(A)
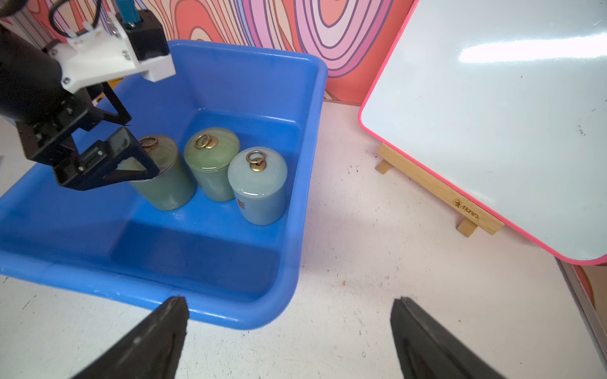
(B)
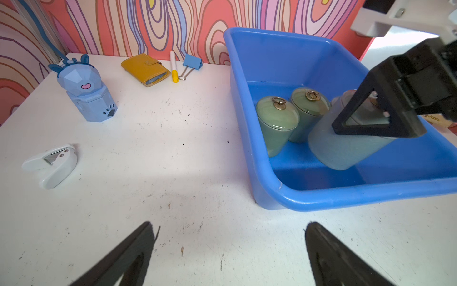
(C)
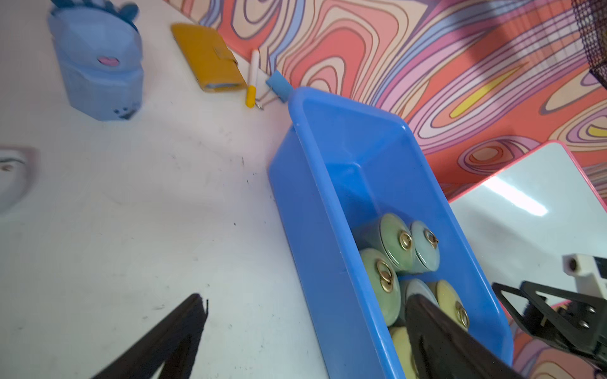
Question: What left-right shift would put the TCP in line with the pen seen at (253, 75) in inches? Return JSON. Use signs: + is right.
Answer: {"right_in": -3.6}

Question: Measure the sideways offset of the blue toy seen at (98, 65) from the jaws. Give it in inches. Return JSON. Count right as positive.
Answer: {"right_in": -6.8}

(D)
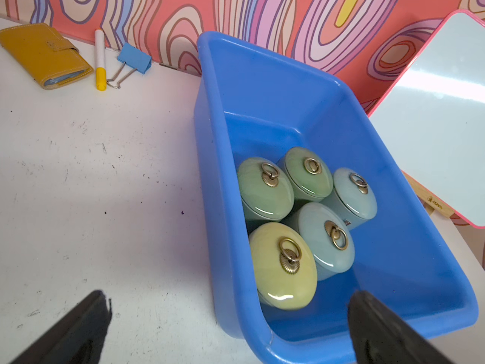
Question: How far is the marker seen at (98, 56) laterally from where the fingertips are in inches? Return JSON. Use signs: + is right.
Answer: {"right_in": -8.3}

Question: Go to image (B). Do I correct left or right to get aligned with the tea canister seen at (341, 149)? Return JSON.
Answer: {"value": "right"}

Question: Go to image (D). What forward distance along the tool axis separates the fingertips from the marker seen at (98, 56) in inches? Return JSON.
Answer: {"value_in": 14.9}

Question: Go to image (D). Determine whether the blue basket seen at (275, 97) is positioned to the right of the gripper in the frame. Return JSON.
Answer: {"value": true}

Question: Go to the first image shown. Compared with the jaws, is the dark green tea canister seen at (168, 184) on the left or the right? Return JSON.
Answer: {"value": "left"}

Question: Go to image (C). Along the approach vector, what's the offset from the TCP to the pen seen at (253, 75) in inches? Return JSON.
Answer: {"value_in": 14.2}

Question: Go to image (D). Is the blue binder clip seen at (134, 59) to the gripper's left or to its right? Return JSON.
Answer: {"value": "left"}

